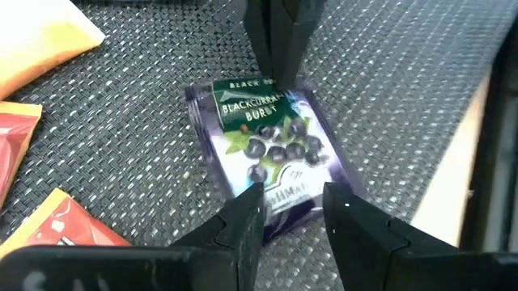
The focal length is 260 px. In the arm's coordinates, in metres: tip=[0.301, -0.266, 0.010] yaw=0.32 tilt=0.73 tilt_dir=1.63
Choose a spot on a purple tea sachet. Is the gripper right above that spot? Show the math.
Purple tea sachet: pixel (267, 153)
Going straight down, the gripper lands at: (283, 195)
Error right in the image: about -0.007 m
Error up in the image: about 0.018 m
Image right, in the arm's axes = (cos(yaw), sin(yaw)) = (cos(0.32), sin(0.32)) = (0.949, 0.315)
Image up, in the arm's axes = (-sin(yaw), cos(yaw)) = (-0.315, 0.949)
Move = error right * image right + error up * image up = -0.007 * (0.949, 0.315) + 0.018 * (-0.315, 0.949) = (-0.012, 0.015) m
New position = tip + move = (0.301, -0.266) + (-0.012, 0.015) = (0.289, -0.251) m
Distance to move = sqrt((-0.012)^2 + 0.015^2) = 0.019 m
Lined up (within 0.02 m)? 0.019 < 0.02, so yes
